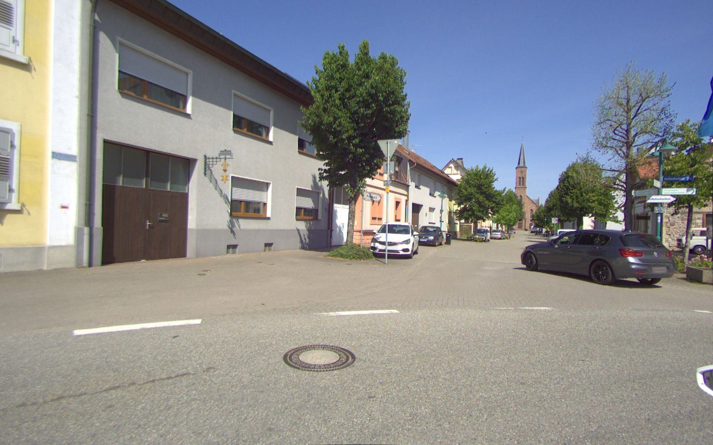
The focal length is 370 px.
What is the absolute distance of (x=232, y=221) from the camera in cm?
1358

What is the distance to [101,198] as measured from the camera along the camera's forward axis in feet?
32.1

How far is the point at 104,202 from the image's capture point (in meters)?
9.93

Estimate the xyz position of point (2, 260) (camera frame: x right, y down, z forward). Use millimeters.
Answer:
(-7611, 715, 7790)

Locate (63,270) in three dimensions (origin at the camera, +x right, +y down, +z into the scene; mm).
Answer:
(-6927, 1018, 8562)

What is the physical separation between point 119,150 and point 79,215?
7.09 ft

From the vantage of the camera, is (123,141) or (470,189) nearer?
(123,141)

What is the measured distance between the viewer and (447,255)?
56.0 feet

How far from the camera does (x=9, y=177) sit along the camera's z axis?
7.90 meters

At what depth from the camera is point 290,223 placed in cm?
1687

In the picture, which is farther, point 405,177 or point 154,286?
point 405,177

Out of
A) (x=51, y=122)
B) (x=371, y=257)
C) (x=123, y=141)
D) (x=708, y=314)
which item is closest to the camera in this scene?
(x=708, y=314)

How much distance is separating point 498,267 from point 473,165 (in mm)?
33431

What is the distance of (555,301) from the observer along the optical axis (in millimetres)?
7405

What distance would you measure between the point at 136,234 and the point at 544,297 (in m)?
10.9

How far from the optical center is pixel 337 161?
48.1ft

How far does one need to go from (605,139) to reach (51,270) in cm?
2797

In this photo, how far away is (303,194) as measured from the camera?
17.9 m

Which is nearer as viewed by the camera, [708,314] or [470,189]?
[708,314]

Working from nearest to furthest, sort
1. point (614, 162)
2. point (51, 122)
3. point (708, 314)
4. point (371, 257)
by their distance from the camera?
1. point (708, 314)
2. point (51, 122)
3. point (371, 257)
4. point (614, 162)

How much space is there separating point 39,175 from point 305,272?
6.54 metres

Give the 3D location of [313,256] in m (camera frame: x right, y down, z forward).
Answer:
(-1.72, 1.15, 13.77)

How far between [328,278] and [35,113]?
300 inches
